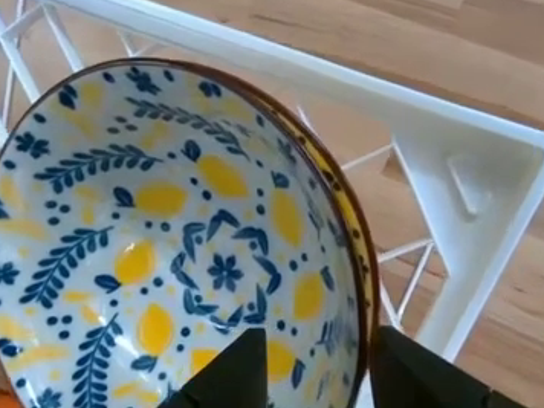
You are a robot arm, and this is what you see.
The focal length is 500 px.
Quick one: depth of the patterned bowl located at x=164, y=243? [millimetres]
It's 174 mm away.
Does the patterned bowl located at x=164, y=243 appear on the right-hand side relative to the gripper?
no
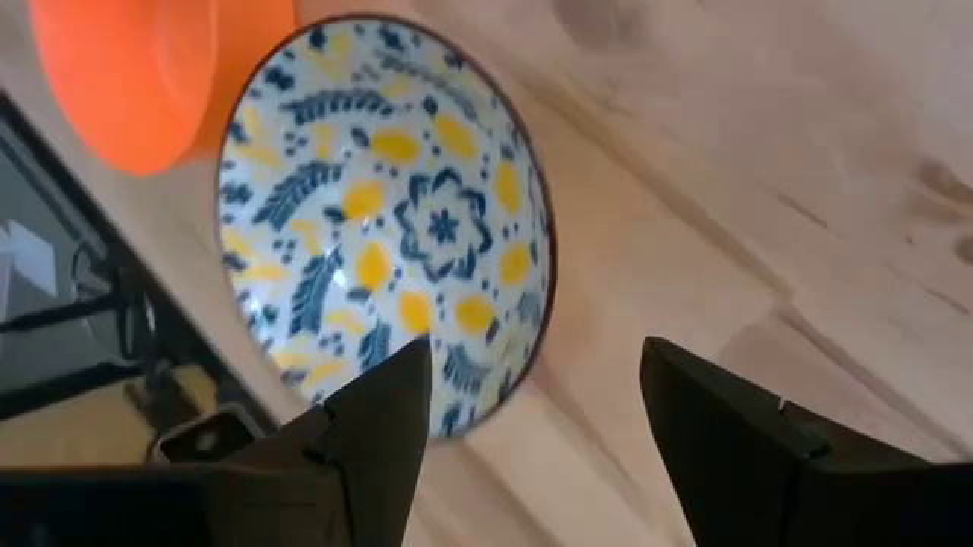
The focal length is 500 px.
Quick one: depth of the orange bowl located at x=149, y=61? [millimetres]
It's 228 mm away.
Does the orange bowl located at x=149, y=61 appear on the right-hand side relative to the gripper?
no
